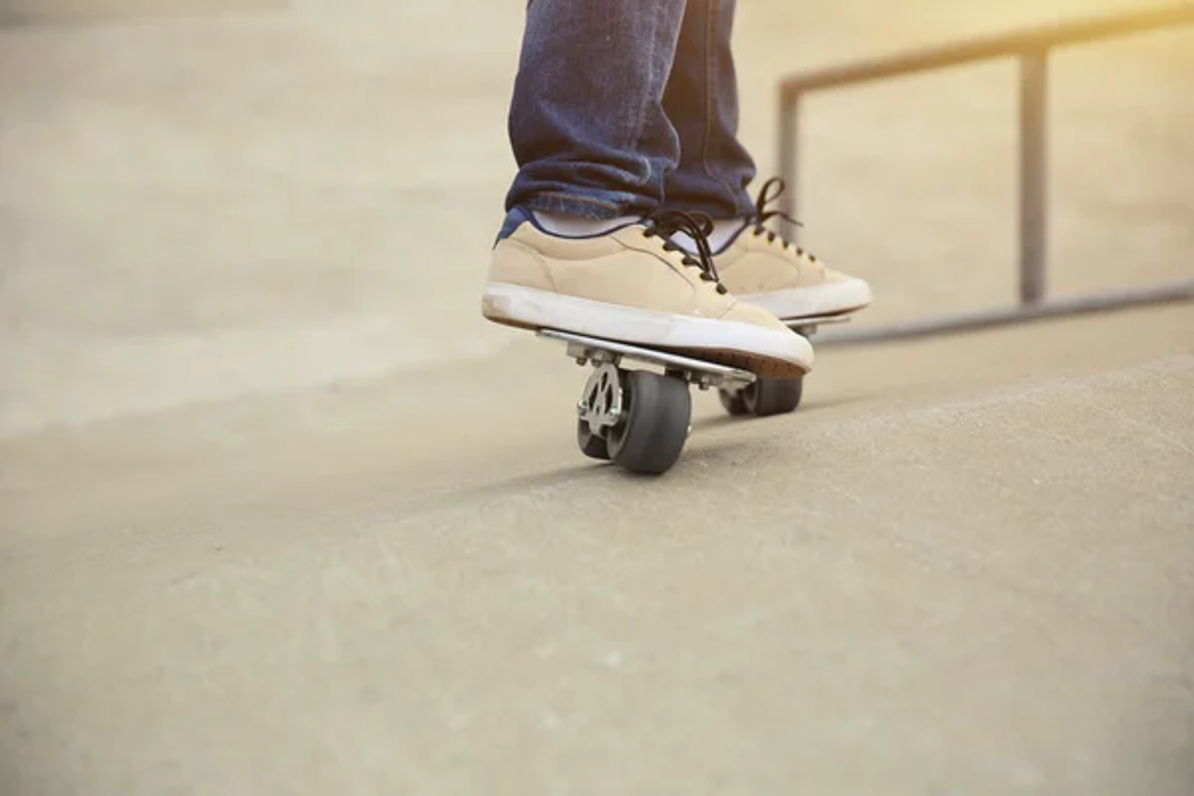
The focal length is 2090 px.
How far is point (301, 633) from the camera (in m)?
1.424
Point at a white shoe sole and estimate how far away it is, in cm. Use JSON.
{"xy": [653, 331], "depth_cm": 162.9}
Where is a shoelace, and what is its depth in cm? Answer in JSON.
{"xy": [773, 213], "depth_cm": 197.0}
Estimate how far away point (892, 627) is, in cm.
137.2
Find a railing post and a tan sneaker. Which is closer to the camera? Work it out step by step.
Railing post: at (1033, 176), depth: about 317.9 cm
Tan sneaker: at (633, 293), depth: about 164.4 cm
Depths: 164.4 < 317.9
Answer: tan sneaker
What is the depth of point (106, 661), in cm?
142.4
